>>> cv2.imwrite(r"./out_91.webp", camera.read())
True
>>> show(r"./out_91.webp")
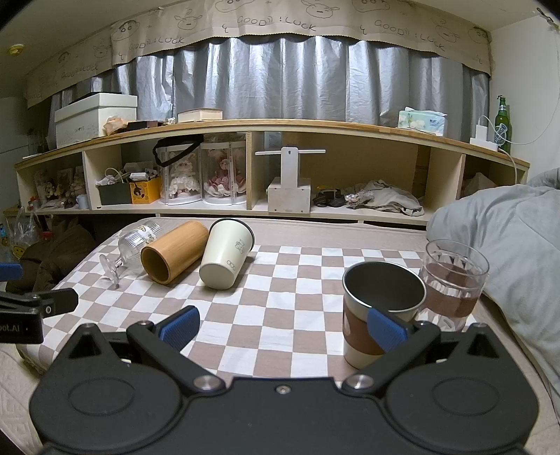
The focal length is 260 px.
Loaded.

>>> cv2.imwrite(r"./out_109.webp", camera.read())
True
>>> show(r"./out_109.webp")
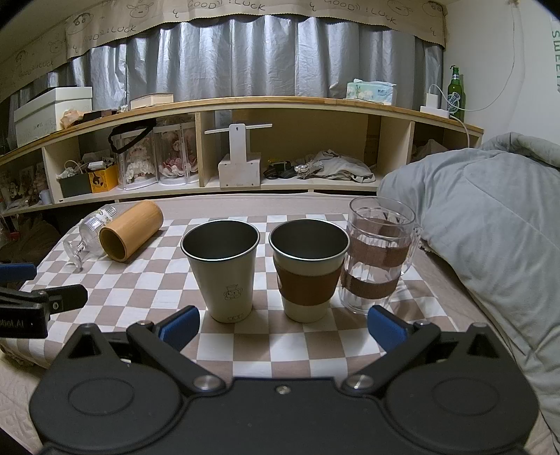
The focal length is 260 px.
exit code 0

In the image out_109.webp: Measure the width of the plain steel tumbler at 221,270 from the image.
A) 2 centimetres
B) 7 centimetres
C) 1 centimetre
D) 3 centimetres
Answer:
B)
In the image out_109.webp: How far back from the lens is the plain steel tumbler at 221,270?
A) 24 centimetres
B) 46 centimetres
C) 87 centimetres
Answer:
A)
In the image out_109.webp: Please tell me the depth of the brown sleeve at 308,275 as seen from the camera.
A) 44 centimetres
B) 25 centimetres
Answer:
B)
